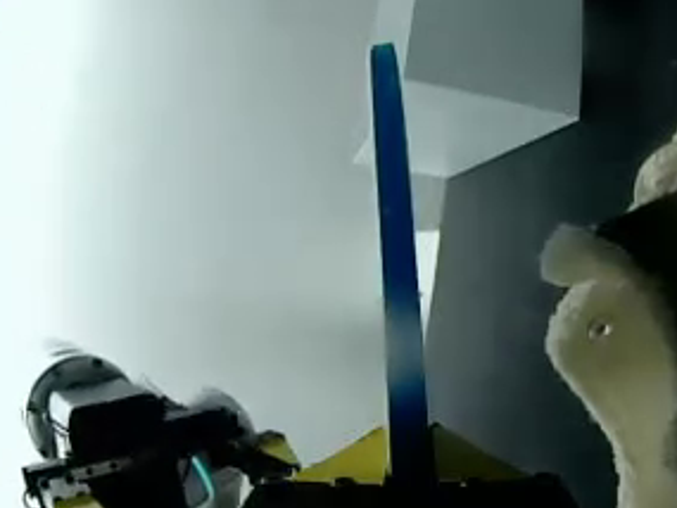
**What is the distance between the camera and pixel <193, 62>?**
154.3 cm or so.

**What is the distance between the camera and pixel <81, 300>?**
154.8 cm or so.

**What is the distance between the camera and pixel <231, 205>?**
156.8 cm or so.

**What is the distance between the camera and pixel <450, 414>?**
57.5 cm or so.

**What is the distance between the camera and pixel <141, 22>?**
153.2 cm or so.

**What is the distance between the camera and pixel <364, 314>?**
160.2 cm or so.

